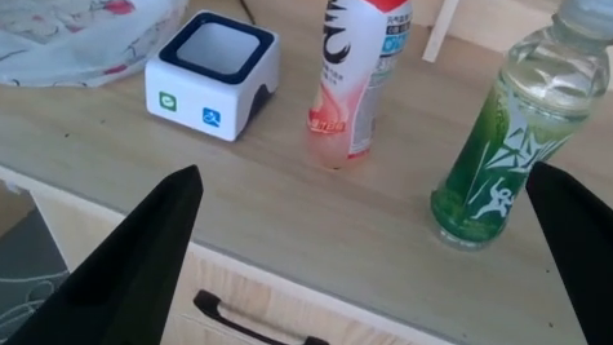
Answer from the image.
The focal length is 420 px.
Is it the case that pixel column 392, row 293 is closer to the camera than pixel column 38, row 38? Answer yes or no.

Yes.

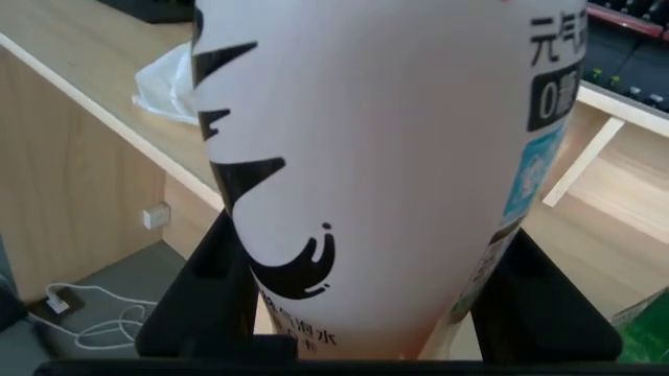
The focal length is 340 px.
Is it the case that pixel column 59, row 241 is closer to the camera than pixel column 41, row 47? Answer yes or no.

No.

